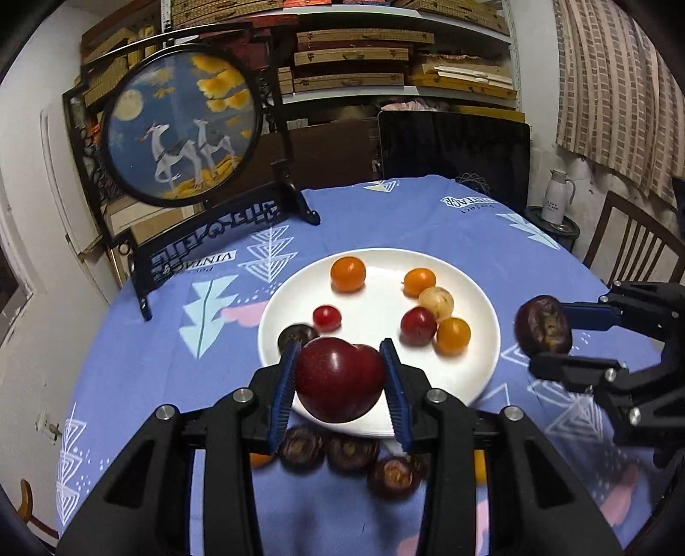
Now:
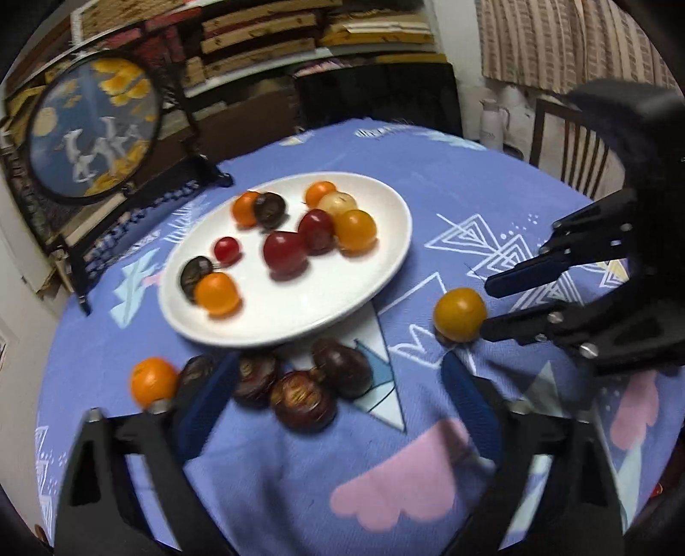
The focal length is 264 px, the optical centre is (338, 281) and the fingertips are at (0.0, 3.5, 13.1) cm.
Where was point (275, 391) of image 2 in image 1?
[376, 471]
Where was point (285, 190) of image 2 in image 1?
[383, 260]
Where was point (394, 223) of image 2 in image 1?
[483, 335]
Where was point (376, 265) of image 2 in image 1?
[465, 375]
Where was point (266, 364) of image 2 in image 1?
[365, 446]
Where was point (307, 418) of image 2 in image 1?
[399, 491]
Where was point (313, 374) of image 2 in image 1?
[409, 462]
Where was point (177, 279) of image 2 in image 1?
[275, 337]
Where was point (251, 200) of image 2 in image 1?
[355, 270]
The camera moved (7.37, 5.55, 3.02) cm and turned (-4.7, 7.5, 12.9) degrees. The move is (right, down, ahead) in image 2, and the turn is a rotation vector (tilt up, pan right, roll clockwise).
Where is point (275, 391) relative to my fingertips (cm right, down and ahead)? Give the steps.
Same point in image 1: (376, 471)
Lens distortion: too large to triangulate
Estimated depth ≈ 14.4 cm
Right of the camera ≈ -3.7 cm
Down from the camera ≈ 6.6 cm
Offset = (right, down, depth) - fingertips = (-3.7, 6.6, 14.4) - (0.0, 3.5, 13.1) = (-3.7, 3.1, 1.3) cm
Between the fingers? no
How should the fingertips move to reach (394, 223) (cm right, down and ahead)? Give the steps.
Same point in image 1: (483, 335)
Lens distortion: noticeable, but triangulation still works here
Without the rotation = (483, 335) rotated by (4.7, -7.5, -12.9) degrees = (445, 283)
Shift in y = 283 - 223 = 60 px
Pixels from centre = 283 - 281 = 2 px
Depth = (focal length · move down - pixels from centre · move ahead) / shift = (264 · 5.55 - 2 · 3.02) / 60 = (1465.2 - 6.04) / 60 = 1459.16 / 60 = 24.3 cm
Right of the camera ≈ 5.2 cm
Down from the camera ≈ -5.5 cm
Offset = (right, down, depth) - fingertips = (5.2, -5.5, 24.3) - (0.0, 3.5, 13.1) = (5.2, -9.0, 11.2) cm
Between the fingers? no
